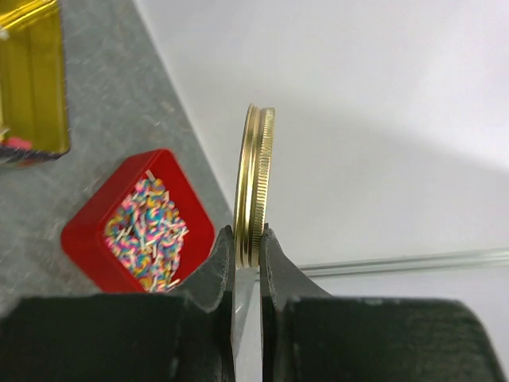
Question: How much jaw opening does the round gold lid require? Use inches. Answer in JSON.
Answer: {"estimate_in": 0.5}

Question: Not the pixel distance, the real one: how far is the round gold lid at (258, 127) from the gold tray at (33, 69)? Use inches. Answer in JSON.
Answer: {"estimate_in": 11.8}

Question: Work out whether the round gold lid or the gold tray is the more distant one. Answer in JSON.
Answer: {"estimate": "gold tray"}

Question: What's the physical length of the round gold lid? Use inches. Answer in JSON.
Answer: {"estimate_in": 2.6}

